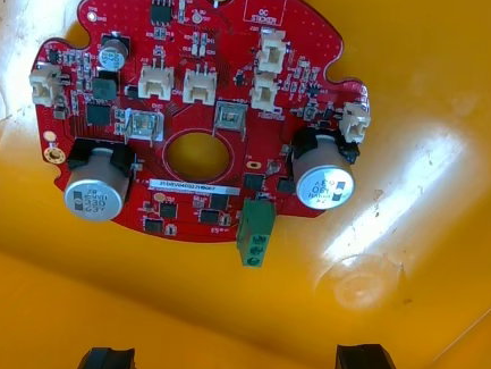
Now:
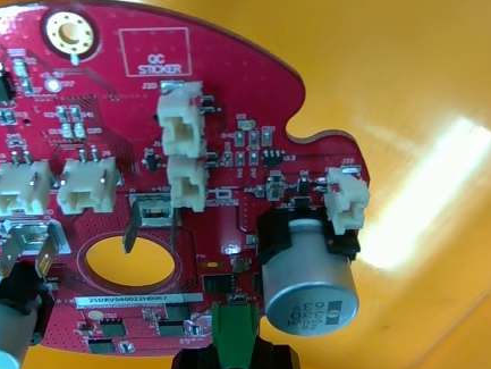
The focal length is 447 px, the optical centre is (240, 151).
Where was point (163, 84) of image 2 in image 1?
moved
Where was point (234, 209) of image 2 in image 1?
moved
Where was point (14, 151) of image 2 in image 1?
moved
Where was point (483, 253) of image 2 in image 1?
out of view
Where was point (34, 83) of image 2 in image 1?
moved
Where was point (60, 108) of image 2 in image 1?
moved
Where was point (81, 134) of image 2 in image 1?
moved
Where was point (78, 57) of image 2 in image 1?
moved
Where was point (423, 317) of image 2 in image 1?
[466, 284]
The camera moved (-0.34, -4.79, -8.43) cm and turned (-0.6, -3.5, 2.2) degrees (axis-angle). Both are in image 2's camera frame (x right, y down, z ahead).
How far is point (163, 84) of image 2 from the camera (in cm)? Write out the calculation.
In image 1: it moved, so can't triangulate
Depth ≈ 8.1 cm
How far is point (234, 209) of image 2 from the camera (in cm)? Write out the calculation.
In image 1: it moved, so can't triangulate
Depth ≈ 9.7 cm
